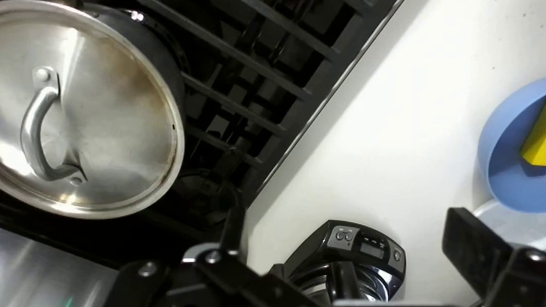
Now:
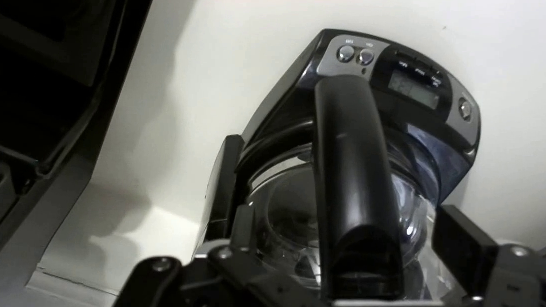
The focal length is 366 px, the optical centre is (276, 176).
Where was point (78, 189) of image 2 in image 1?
hidden
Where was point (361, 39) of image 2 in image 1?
[346, 227]
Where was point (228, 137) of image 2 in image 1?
[274, 265]
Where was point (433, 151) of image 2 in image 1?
[383, 276]
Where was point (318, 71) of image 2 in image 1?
[328, 244]
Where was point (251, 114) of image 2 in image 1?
[288, 253]
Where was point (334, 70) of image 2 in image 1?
[335, 244]
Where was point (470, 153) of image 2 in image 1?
[401, 276]
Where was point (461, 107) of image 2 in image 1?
[395, 255]
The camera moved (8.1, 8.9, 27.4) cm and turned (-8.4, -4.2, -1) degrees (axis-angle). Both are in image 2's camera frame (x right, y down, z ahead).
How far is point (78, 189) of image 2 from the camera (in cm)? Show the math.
Match in image 1: hidden, so can't triangulate
Depth ~ 33.6 cm
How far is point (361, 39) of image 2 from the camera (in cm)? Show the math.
Match in image 1: (346, 227)
Lens distortion: small
Corrected for the turn = (346, 227) rotated by (8.4, 4.2, 1) degrees = (373, 175)
Disparity in y = 175 - 39 = 136 px
Pixels from centre = 175 - 176 = -1 px
Depth = (focal length * move down - pixels from centre * move ahead) / disparity = (366 * 8.9 - (-1) * 27.4) / 136 = (3257.4 - (-27.4)) / 136 = 3284.8 / 136 = 24.2 cm
